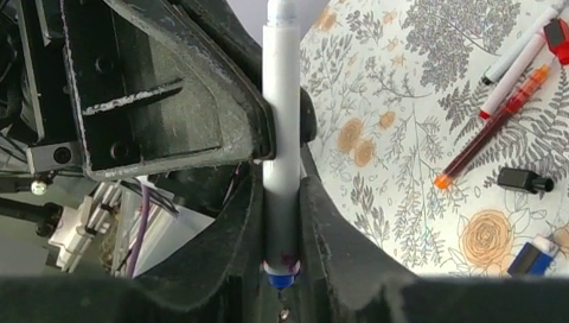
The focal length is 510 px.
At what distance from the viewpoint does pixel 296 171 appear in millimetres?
129

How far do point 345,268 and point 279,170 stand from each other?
0.050 meters

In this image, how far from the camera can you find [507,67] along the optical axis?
379 millimetres

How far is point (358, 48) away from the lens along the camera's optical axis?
1.937 ft

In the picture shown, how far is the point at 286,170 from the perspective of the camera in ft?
0.419

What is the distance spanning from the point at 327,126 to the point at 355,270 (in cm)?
50.4

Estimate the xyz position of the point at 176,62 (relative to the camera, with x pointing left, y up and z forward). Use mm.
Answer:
(31, 29, 147)

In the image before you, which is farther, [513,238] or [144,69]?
[513,238]

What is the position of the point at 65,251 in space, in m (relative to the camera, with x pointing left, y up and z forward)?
(0.619, -0.252, 1.469)

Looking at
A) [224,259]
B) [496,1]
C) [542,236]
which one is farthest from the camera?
[496,1]

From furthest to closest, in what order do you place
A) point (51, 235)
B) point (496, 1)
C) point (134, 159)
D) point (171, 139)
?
point (51, 235) > point (496, 1) > point (134, 159) > point (171, 139)

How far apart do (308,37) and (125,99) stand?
59.0 cm

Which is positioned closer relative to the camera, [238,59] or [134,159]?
[238,59]

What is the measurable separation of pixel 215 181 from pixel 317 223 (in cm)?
41.8

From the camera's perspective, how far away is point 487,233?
34.7 centimetres

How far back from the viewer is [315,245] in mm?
93

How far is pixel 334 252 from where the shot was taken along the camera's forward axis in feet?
0.294

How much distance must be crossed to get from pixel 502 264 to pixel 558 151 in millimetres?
80

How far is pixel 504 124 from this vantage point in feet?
1.207

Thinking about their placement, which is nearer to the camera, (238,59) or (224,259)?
(224,259)

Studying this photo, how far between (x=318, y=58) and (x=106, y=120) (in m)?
0.521

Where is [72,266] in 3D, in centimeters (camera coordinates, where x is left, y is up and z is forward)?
(60.8, -29.9, 149.3)

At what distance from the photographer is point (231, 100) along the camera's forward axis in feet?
0.420
